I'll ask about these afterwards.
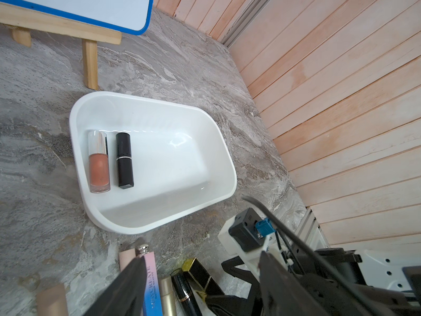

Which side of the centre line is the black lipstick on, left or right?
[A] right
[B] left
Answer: [B] left
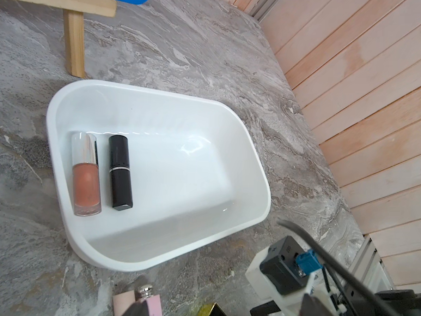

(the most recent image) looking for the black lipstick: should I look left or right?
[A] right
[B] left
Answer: [B] left
